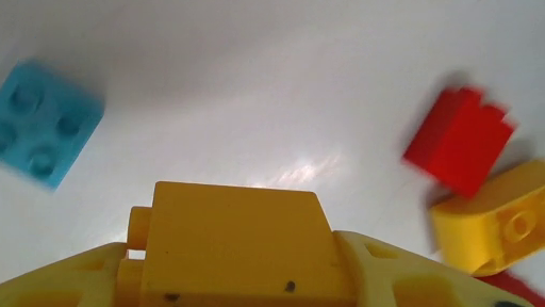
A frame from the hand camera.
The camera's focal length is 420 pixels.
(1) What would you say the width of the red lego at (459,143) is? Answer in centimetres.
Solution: 3.5
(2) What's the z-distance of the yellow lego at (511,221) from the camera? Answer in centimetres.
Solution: 18.5
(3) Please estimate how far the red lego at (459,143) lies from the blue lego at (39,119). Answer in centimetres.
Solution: 16.6
